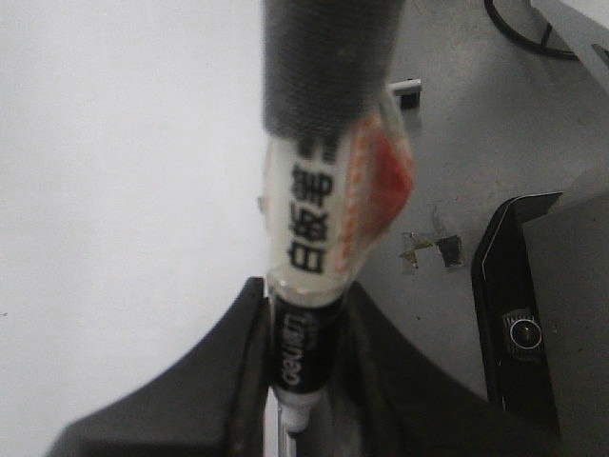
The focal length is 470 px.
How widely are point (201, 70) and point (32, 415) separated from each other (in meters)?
0.248

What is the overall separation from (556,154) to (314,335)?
1183 mm

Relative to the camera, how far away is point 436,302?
103.6cm

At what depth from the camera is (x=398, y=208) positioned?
99 millimetres

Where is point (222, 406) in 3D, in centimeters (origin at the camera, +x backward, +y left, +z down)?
(-6.5, 1.1, 2.7)

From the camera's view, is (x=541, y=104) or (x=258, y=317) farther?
(x=541, y=104)

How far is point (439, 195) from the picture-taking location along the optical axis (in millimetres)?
1136

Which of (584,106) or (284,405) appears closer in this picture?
(284,405)

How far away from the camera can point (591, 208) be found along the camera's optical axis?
2.120 feet

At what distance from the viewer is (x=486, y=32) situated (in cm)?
128.1

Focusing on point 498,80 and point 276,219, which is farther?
point 498,80

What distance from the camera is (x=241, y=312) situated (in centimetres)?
9.8

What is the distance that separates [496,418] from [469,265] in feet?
3.441

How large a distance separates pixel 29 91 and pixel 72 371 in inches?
7.34

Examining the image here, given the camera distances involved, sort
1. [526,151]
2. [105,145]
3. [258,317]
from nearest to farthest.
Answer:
[258,317], [105,145], [526,151]

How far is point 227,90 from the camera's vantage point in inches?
13.51

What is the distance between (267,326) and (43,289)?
250 mm

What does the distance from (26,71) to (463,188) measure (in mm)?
991

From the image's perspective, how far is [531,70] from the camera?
120.7cm

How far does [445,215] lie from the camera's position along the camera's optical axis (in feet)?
3.656

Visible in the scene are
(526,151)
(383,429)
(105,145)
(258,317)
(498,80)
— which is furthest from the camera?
(498,80)

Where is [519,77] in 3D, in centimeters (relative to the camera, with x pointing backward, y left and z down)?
(-120.8, -54.9, -33.3)

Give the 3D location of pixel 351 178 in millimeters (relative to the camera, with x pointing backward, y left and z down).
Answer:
(-77, -8, -5)
